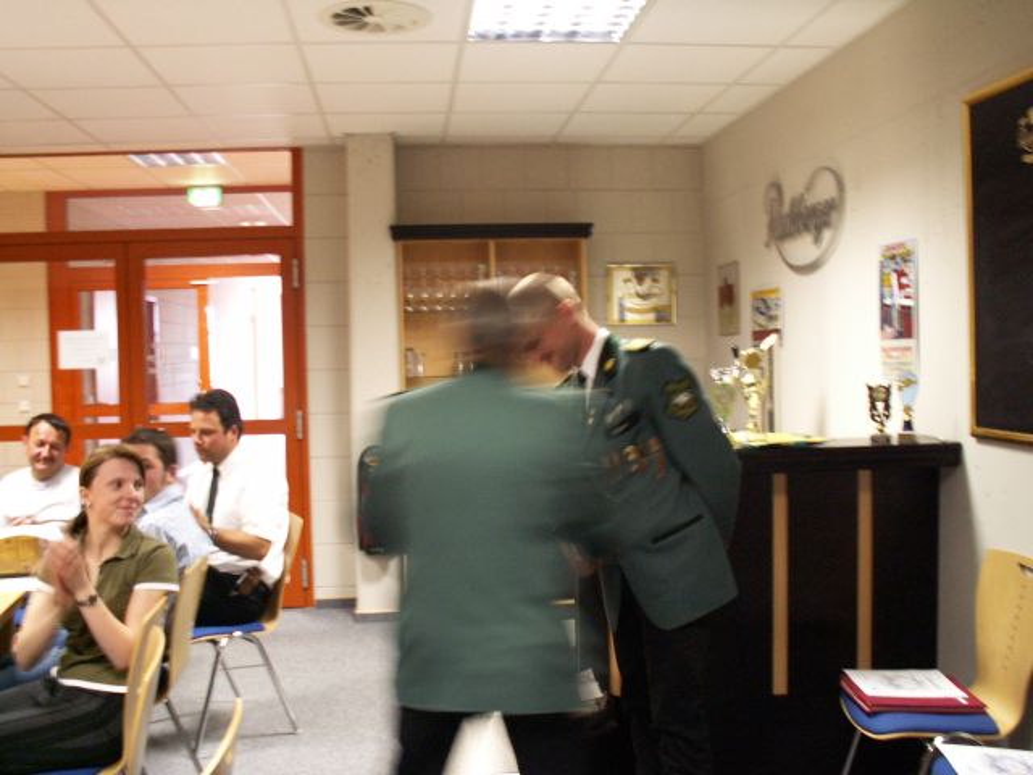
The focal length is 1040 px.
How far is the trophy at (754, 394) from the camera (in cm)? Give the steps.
Edge pixels: (754, 346), (754, 432)
Actual size: about 30.5 cm
Size in pixels = 432 - 346 = 86 px
Distance from the camera = focal length * actual size / size in pixels = 1040 * 30.5 / 86 = 368.8 cm
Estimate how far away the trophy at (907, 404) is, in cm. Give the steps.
Edge pixels: (909, 370), (903, 432)
Actual size: about 20.4 cm
Size in pixels = sqrt((909 - 903)^2 + (432 - 370)^2) = 62 px
Distance from the camera = focal length * actual size / size in pixels = 1040 * 20.4 / 62 = 342.2 cm
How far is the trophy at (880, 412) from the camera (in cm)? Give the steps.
Edge pixels: (879, 383), (879, 440)
Actual size: about 18.2 cm
Size in pixels = 440 - 383 = 57 px
Distance from the camera = focal length * actual size / size in pixels = 1040 * 18.2 / 57 = 332.1 cm
